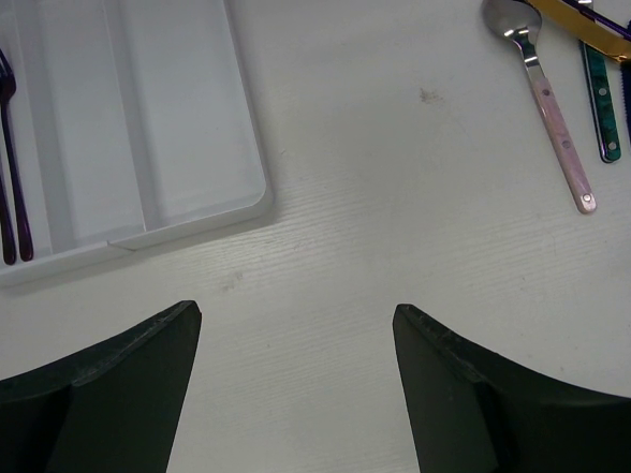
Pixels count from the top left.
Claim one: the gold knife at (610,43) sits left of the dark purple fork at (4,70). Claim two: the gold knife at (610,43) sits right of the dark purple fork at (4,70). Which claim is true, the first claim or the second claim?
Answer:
the second claim
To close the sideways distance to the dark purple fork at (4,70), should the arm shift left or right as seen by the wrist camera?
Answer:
left
